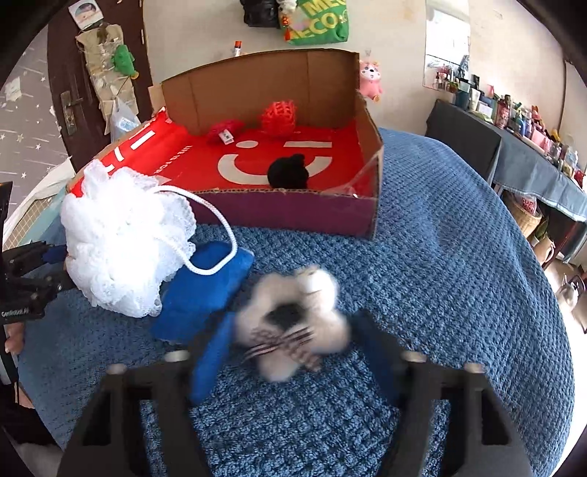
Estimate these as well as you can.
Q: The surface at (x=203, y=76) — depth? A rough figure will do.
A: 27 centimeters.
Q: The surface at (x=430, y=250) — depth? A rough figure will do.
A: 15 centimeters.
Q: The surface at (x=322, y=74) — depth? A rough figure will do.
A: 25 centimeters.
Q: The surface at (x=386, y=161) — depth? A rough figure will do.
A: 24 centimeters.
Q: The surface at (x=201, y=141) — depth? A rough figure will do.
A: 34 centimeters.
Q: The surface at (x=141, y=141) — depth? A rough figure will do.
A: 29 centimeters.
